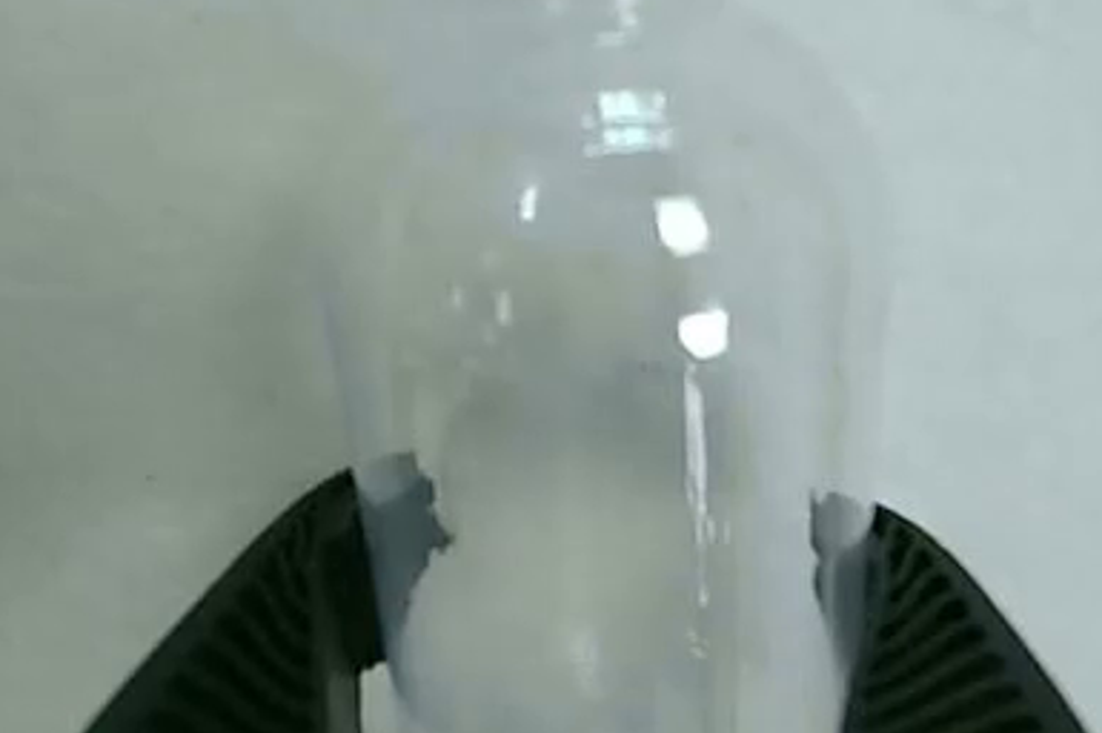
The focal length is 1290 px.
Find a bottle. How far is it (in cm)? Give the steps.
Location: (605, 347)
Edge pixels: (349, 412), (870, 432)
Apparent size = sqrt((870 - 349)^2 + (432 - 412)^2) = 521 px
Real size: about 5.7 cm
Distance = focal length * real size / apparent size = 1290 * 5.7 / 521 = 14.1 cm
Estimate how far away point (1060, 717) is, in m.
0.099
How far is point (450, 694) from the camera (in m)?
0.148
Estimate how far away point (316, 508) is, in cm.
12.9
